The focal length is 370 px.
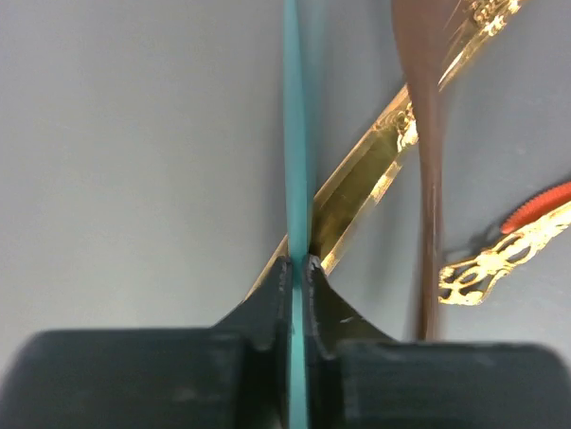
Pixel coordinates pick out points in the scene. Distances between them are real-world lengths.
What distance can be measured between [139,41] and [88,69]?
26 mm

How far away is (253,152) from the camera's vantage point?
0.139m

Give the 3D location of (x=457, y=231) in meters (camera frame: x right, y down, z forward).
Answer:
(0.062, 0.006, 0.130)

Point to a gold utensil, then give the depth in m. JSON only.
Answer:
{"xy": [367, 174], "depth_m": 0.129}

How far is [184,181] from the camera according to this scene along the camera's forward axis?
152 mm

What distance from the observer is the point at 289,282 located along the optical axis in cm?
11.2

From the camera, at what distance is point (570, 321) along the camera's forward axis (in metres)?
0.133

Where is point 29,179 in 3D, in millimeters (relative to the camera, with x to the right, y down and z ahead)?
(-118, -16, 173)

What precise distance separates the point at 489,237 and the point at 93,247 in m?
0.172

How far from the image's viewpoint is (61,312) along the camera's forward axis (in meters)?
0.204

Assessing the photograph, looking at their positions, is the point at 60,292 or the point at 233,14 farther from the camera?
the point at 60,292

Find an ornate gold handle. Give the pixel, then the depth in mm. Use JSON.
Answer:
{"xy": [504, 254], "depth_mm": 128}

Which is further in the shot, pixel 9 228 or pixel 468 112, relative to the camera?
pixel 9 228

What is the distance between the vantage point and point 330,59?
11.9 cm

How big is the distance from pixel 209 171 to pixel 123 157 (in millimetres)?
39

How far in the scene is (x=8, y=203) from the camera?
0.182 meters

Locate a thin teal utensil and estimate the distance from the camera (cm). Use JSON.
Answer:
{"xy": [295, 133], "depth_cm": 13.1}

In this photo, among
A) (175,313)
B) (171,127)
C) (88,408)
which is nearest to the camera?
(88,408)

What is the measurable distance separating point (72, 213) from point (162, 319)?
66 millimetres

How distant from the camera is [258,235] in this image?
0.500 ft
